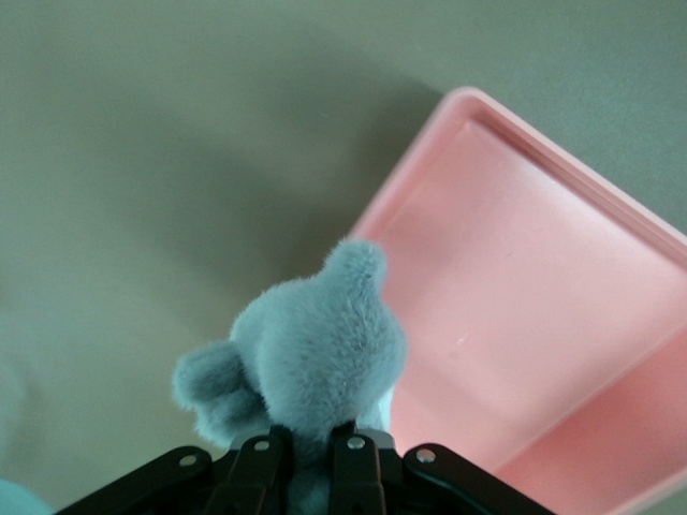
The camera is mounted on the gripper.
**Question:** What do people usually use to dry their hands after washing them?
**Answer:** A towel.

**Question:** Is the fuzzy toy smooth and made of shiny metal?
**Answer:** No, it's soft and furry.

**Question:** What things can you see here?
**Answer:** A fuzzy blue-grey plush toy, a pink plastic bin, black gripper fingers and a plain greenish-grey surface.

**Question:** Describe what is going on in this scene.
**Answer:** A black gripper is holding a fuzzy blue-grey plush toy over a plain greenish-grey surface. A pink plastic bin sits to the right, and the part of it in view looks empty. A soft shadow falls across the surface on the left.

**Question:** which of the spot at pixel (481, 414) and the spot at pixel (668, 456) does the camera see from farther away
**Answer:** The spot at pixel (481, 414)

